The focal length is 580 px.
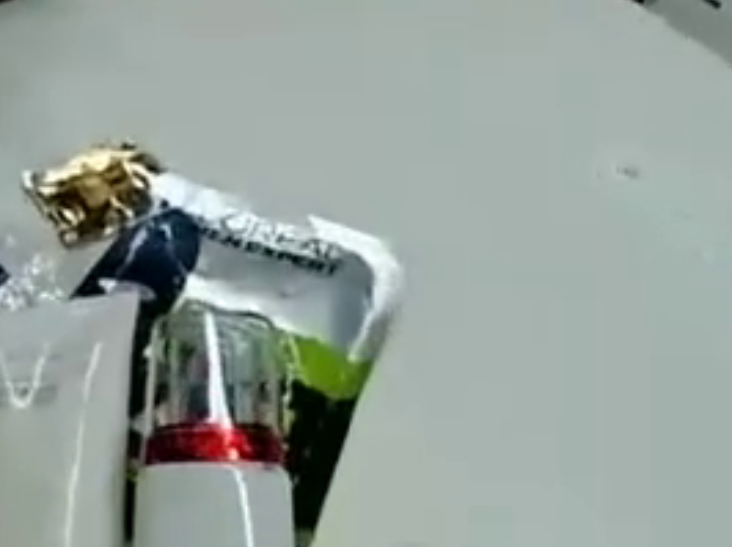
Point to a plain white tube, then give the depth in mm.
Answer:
(28, 498), 127 mm

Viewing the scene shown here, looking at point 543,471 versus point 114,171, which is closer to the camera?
point 543,471

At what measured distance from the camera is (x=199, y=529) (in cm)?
11.8

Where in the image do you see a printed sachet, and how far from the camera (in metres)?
(290,251), 0.237 metres

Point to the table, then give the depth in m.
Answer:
(689, 265), 0.301 m

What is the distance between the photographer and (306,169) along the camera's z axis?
0.284 meters

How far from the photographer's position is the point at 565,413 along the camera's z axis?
0.691ft

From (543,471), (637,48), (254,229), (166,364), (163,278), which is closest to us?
(166,364)

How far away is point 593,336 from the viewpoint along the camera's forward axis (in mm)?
242

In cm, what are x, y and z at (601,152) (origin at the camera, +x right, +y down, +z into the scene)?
(16.1, -8.5, 36.4)

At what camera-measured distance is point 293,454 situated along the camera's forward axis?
17.4 centimetres

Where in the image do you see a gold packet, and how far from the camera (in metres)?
(89, 188), 0.247 metres

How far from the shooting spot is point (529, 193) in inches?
12.09

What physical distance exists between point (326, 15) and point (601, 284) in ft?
1.017

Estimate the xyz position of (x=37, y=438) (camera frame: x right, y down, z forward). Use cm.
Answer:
(-9.4, 4.6, 14.3)

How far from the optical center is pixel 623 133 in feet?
1.302

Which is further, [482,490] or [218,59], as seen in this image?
[218,59]

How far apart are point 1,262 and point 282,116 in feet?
0.560

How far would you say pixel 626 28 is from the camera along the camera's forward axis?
63.7cm

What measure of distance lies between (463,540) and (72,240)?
0.194 meters

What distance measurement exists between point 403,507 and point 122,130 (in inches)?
9.38
